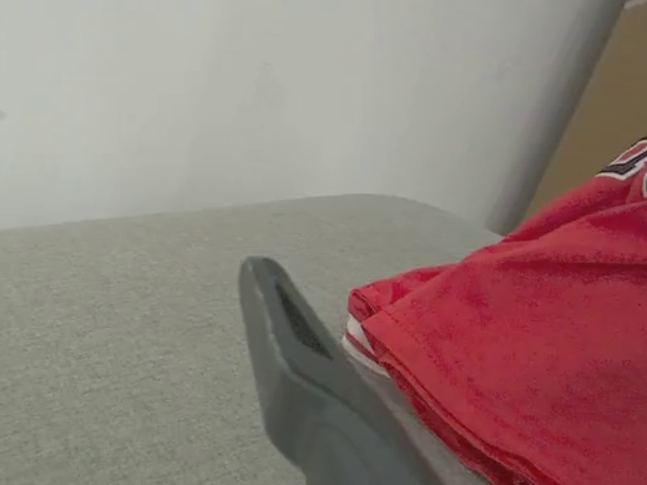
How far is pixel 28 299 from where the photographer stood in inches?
11.56

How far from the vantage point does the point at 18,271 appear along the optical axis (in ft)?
1.039

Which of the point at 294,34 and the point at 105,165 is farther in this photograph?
the point at 294,34

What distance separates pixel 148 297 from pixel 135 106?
0.305 meters

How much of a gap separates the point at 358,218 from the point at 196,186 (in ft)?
0.689

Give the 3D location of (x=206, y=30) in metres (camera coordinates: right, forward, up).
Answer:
(-0.111, 0.588, 0.208)

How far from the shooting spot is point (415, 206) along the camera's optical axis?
0.629 m

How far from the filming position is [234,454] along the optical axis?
0.807ft

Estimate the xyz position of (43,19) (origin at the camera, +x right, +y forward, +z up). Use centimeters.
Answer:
(-23.0, 47.2, 19.0)

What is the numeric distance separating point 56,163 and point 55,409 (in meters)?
0.371

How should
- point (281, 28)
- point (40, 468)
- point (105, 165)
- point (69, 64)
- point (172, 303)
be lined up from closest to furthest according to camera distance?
point (40, 468), point (172, 303), point (69, 64), point (105, 165), point (281, 28)

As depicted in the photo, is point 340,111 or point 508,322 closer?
point 508,322

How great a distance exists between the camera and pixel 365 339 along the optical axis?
13.15 inches

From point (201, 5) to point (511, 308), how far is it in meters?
0.413

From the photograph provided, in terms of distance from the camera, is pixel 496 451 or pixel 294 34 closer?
pixel 496 451

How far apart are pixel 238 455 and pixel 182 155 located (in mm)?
447

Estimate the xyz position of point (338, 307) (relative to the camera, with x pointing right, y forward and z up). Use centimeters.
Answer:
(0.8, 38.1, -3.8)

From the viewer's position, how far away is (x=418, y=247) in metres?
0.519

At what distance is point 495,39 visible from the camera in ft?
2.966

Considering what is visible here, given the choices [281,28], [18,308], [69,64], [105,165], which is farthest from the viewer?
[281,28]

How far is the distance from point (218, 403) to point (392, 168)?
654 mm

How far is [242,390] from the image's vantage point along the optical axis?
28.1cm

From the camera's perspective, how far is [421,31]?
0.797 meters
